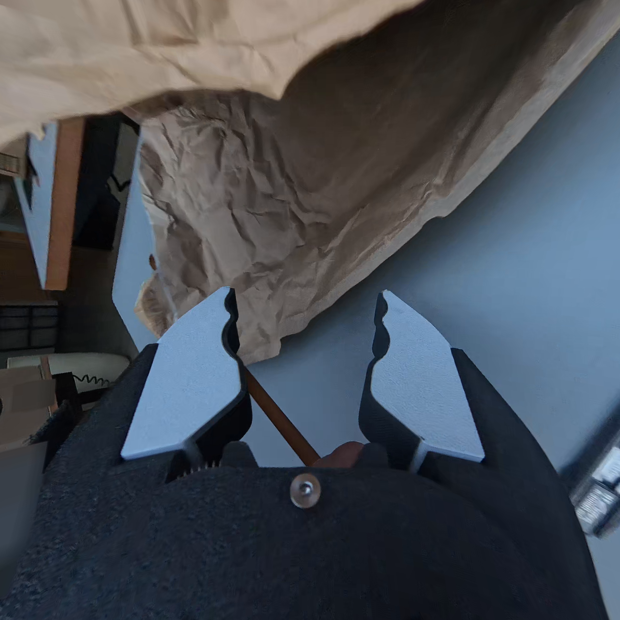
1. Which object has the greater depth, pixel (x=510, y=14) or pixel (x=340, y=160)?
pixel (x=340, y=160)
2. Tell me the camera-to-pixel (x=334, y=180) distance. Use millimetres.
approx. 209 mm
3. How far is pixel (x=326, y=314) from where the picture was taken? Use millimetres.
approx. 214 mm
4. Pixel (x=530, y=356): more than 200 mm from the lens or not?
no
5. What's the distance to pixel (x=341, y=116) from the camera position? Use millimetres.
approx. 203 mm
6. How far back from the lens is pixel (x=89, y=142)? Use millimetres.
approx. 445 mm
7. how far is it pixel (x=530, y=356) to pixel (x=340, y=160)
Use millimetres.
approx. 181 mm
